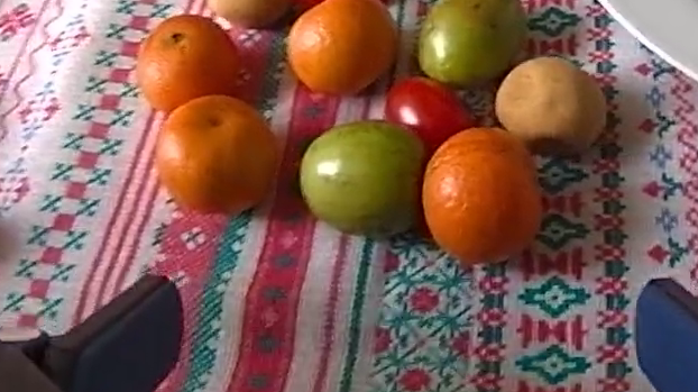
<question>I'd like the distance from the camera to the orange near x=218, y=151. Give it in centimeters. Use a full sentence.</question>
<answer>The orange near x=218, y=151 has a depth from the camera of 21.2 cm.</answer>
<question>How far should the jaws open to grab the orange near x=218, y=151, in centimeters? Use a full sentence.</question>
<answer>A gripper closing on the orange near x=218, y=151 needs an opening of about 3.3 cm.</answer>
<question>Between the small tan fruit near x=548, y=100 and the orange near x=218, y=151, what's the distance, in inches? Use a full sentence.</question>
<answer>Measured in 3D, the distance from the small tan fruit near x=548, y=100 to the orange near x=218, y=151 is 3.4 in.</answer>
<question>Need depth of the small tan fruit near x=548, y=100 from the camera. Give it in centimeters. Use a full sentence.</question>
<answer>The small tan fruit near x=548, y=100 is at a depth of 21.0 cm.</answer>
